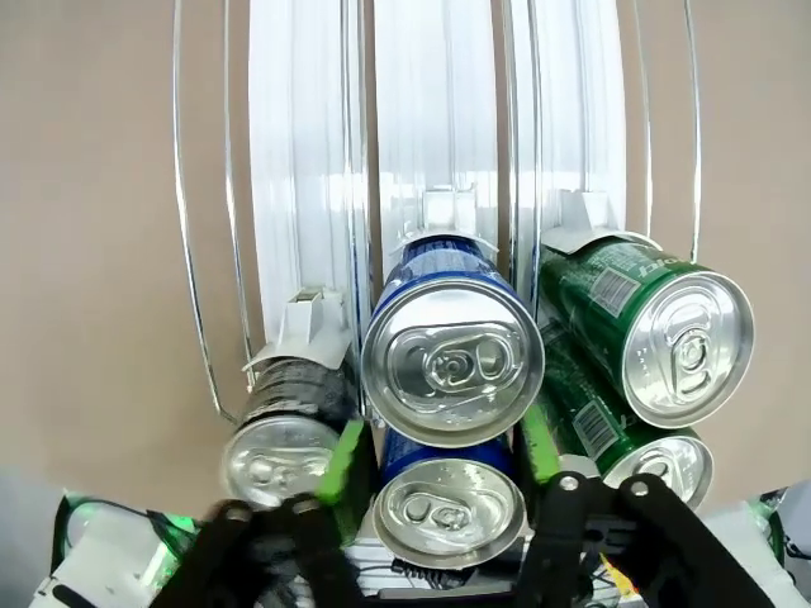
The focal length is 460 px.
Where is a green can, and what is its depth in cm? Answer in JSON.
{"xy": [663, 322], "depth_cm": 11.7}
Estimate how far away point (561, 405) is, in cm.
19.2
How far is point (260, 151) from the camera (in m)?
0.24
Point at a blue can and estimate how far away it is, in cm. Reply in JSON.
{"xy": [451, 357], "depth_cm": 12.3}
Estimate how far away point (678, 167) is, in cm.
23.4
